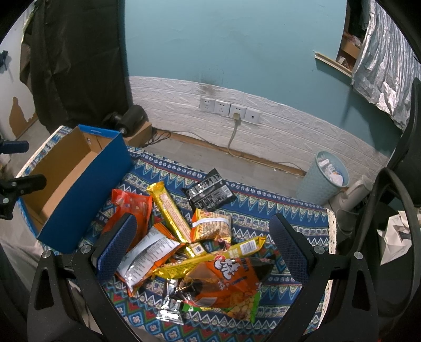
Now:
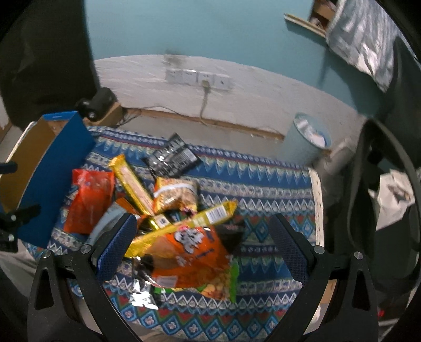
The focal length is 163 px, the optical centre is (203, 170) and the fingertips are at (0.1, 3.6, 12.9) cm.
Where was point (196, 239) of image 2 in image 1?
[233, 268]
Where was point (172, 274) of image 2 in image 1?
[213, 296]
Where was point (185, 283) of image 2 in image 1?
[220, 304]
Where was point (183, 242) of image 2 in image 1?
[223, 269]
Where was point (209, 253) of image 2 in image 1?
[242, 280]
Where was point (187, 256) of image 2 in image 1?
[225, 282]
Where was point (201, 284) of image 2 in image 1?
[231, 305]
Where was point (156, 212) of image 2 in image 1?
[194, 240]
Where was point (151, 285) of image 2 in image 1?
[181, 304]
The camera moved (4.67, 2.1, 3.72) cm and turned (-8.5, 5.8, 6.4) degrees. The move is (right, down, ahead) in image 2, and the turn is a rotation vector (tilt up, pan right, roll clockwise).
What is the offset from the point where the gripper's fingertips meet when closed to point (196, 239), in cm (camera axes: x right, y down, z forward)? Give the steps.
Same point in image 1: (233, 268)
Lens distortion: too large to triangulate
Depth by eye ≈ 19.6 cm
Right of the camera ≈ -0.9 cm
Down from the camera ≈ 8.9 cm
Offset = (right, down, depth) - fingertips = (-0.9, 8.9, 19.6) - (0.1, 3.6, 12.9) = (-1.0, 5.3, 6.7) cm
If I closed now, would that point be between the fingertips? no
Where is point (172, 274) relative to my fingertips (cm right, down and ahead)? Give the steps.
Same point in image 1: (213, 296)
Lens distortion: too large to triangulate
Depth by eye ≈ 15.1 cm
Right of the camera ≈ -3.5 cm
Down from the camera ≈ 11.5 cm
Offset = (right, down, depth) - fingertips = (-3.5, 11.5, 15.1) - (0.1, 3.6, 12.9) = (-3.6, 7.9, 2.2) cm
If I closed now, would that point be between the fingertips? no
